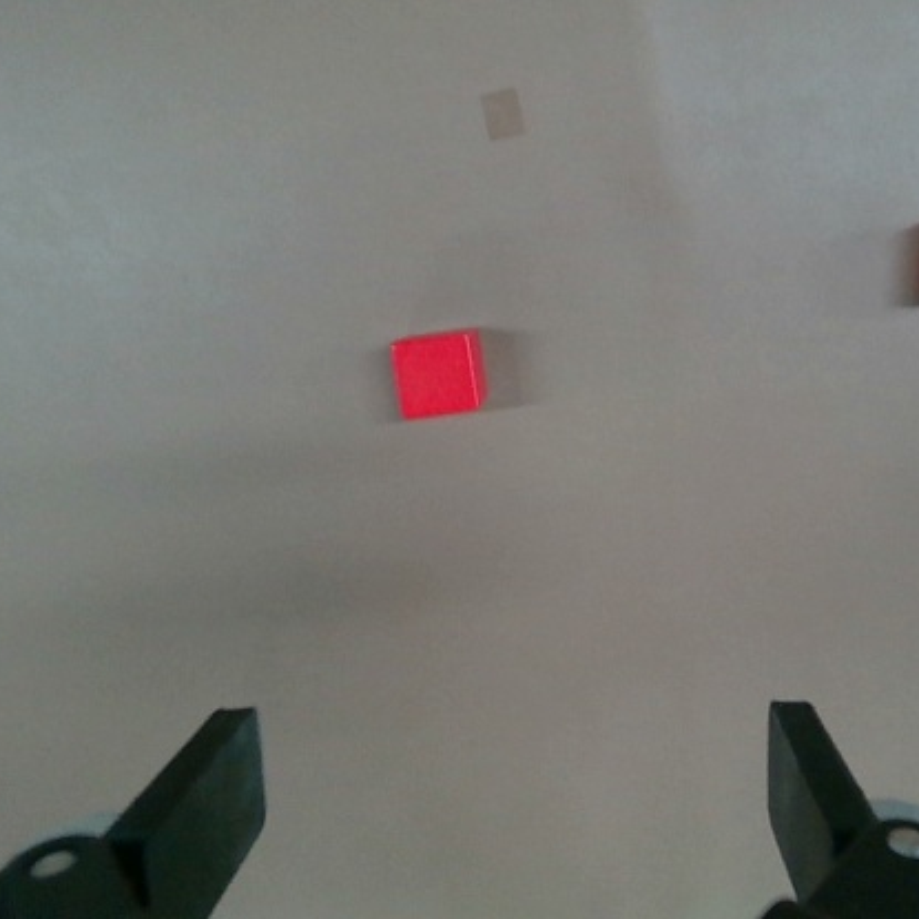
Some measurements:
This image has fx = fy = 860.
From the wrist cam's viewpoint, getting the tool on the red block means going up.
